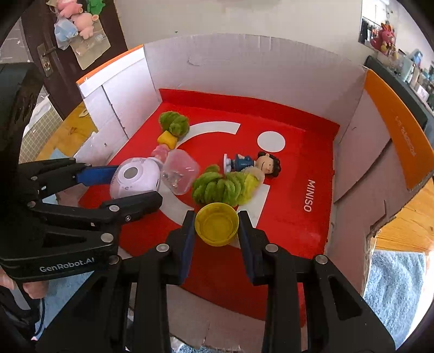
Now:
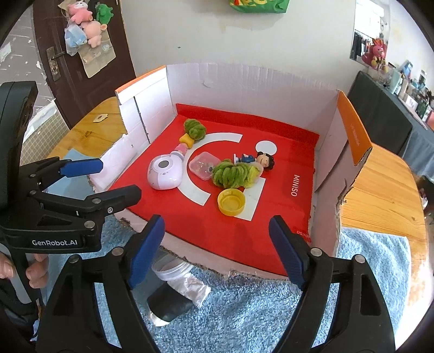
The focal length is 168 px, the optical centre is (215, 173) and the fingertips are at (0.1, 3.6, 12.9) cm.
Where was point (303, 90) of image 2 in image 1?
[318, 66]
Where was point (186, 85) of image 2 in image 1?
[170, 65]
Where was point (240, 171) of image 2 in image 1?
[229, 189]
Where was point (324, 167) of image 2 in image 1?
[348, 171]
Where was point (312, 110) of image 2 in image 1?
[332, 92]
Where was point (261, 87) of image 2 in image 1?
[265, 62]
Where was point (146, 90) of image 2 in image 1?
[117, 76]
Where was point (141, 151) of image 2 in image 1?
[117, 150]
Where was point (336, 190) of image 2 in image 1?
[368, 214]
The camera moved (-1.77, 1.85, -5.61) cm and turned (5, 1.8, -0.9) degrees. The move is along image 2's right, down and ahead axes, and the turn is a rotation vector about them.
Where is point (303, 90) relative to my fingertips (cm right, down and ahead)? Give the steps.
In image 1: (318, 66)
Lens distortion: too large to triangulate
Depth ≈ 18.3 cm
Right of the camera ≈ 11.7 cm
Down from the camera ≈ -11.1 cm
Offset = (right, down, depth) - fingertips = (11.7, -11.1, 18.3) - (0.1, 3.6, 12.9) = (11.6, -14.7, 5.4) cm
Between the fingers? no
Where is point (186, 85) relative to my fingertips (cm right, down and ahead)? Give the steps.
In image 1: (170, 65)
Lens distortion: too large to triangulate
Depth ≈ 25.2 cm
Right of the camera ≈ -4.9 cm
Down from the camera ≈ -14.8 cm
Offset = (right, down, depth) - fingertips = (-4.9, -14.8, 25.2) - (0.1, 3.6, 12.9) = (-5.0, -18.4, 12.3) cm
Between the fingers? no
